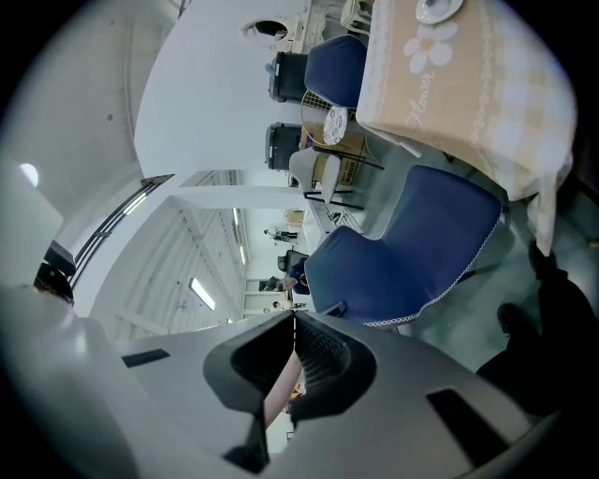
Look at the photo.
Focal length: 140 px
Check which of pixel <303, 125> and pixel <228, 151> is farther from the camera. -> pixel <228, 151>
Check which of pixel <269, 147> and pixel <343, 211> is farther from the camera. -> pixel <343, 211>
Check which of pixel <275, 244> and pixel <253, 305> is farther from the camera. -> pixel <275, 244>
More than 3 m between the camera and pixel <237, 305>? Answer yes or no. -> yes
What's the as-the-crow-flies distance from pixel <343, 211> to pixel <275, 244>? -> 3.66 m
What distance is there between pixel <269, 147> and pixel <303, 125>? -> 0.48 m
